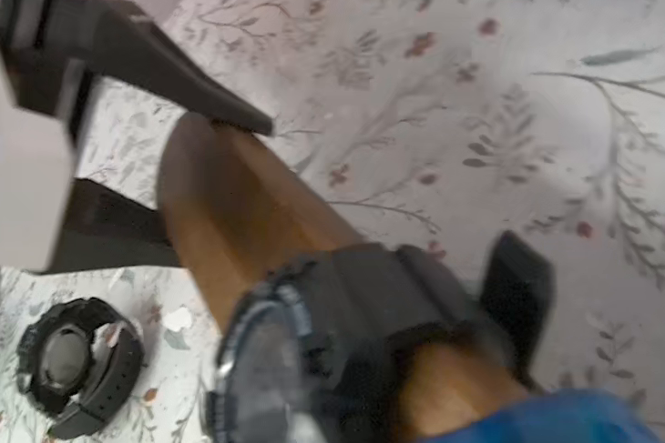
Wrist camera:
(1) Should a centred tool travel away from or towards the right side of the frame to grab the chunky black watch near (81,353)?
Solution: away from
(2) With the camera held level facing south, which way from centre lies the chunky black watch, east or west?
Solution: east
